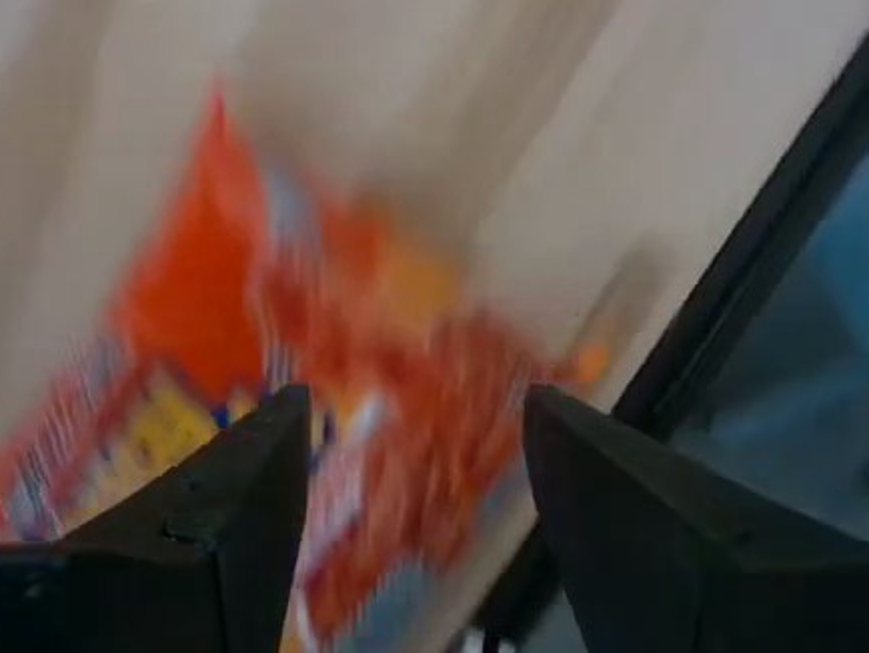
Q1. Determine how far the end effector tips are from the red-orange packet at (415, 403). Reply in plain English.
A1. The red-orange packet at (415, 403) sits 50 mm from the gripper's fingertips.

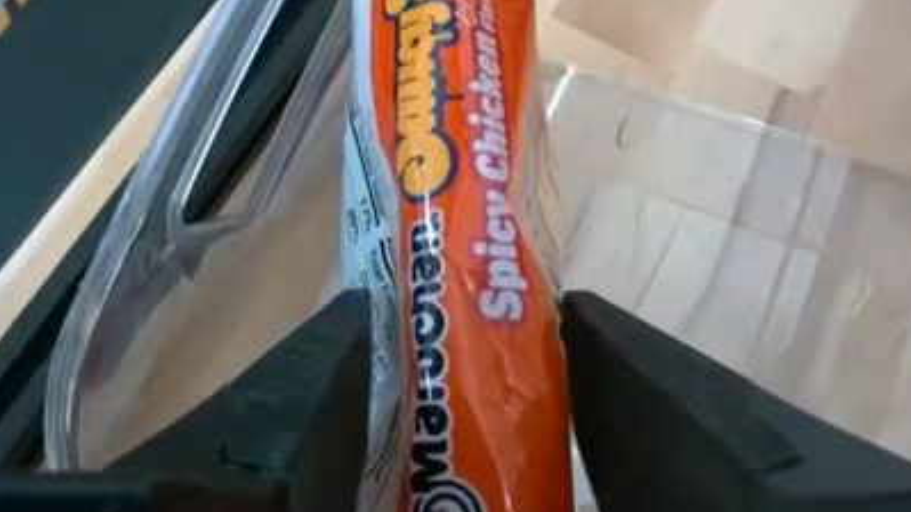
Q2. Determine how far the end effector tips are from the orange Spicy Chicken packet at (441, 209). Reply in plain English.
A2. The orange Spicy Chicken packet at (441, 209) sits 23 mm from the gripper's fingertips.

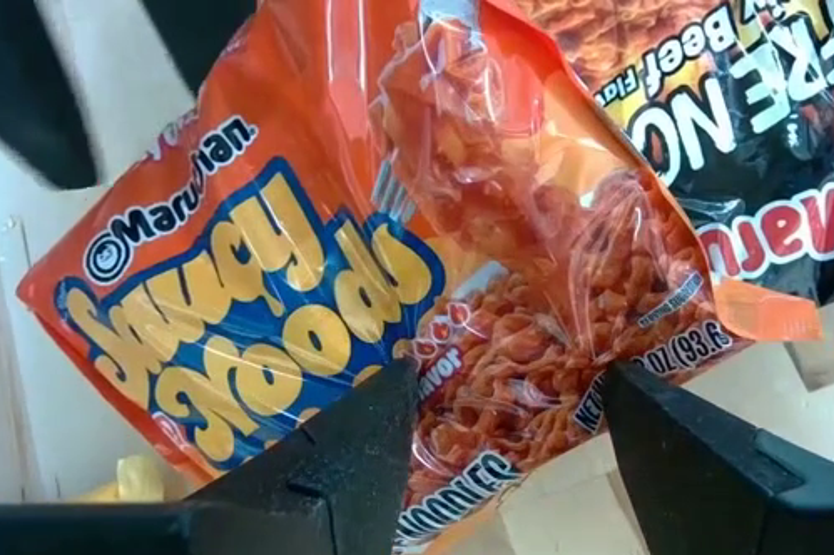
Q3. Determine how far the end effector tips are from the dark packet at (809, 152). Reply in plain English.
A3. The dark packet at (809, 152) sits 70 mm from the gripper's fingertips.

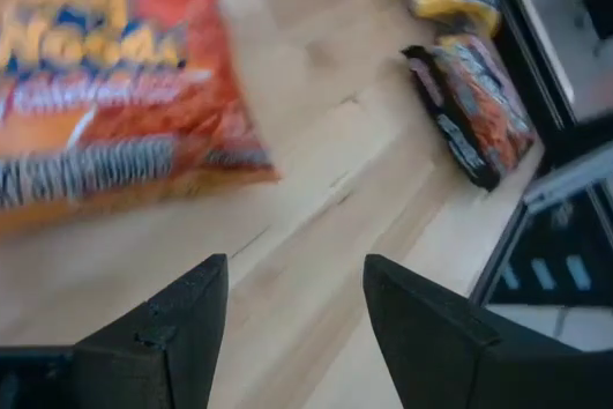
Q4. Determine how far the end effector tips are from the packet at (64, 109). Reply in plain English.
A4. The packet at (64, 109) sits 91 mm from the gripper's fingertips.

